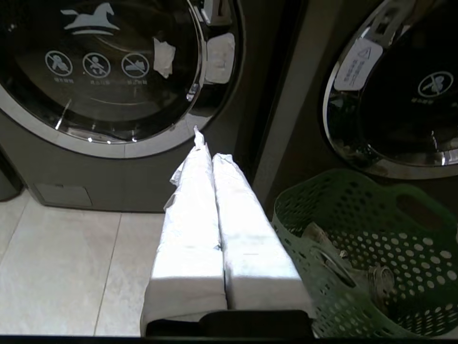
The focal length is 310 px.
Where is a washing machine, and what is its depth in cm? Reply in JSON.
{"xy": [380, 106], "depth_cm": 60.3}
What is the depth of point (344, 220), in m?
0.85
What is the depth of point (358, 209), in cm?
79.8
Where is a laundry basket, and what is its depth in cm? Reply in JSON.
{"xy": [340, 201], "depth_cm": 82.6}
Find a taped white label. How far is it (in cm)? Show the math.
Position in the image: (363, 55)
Edges: (344, 90), (371, 41)
Size in pixels = √((371 − 344)² + (90 − 41)²) = 56 px
True size ≈ 9.1 cm
Depth = focal length × true size / size in pixels = 310 × 9.1 / 56 = 50.4 cm
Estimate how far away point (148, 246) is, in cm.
96.1
